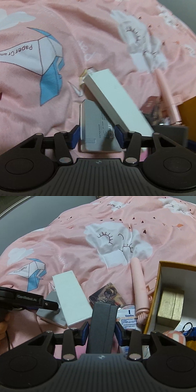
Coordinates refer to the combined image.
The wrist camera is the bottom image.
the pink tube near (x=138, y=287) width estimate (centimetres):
2.6
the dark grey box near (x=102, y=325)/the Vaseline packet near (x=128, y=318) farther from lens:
Vaseline packet
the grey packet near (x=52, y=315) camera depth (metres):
0.222
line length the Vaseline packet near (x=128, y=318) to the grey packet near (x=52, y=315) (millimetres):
158
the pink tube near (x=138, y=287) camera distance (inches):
8.9
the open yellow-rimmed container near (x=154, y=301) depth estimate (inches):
5.6
